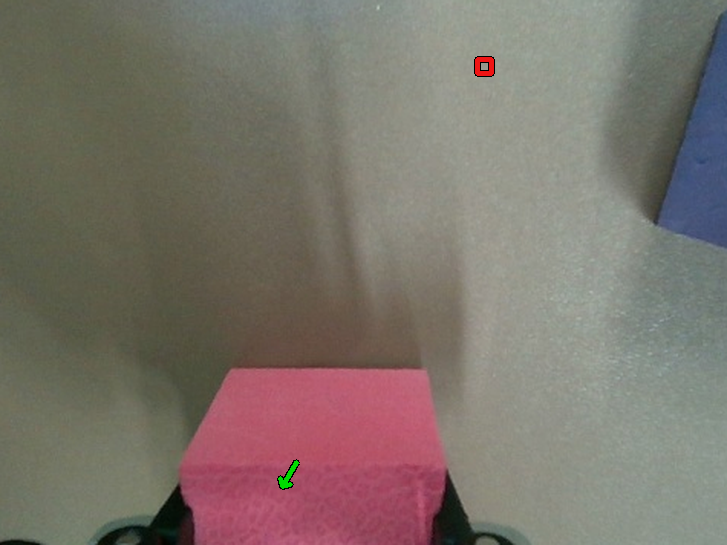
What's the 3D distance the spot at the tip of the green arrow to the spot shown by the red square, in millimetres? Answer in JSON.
{"result_mm": 119}
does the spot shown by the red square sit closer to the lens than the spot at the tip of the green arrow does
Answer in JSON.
{"result": false}
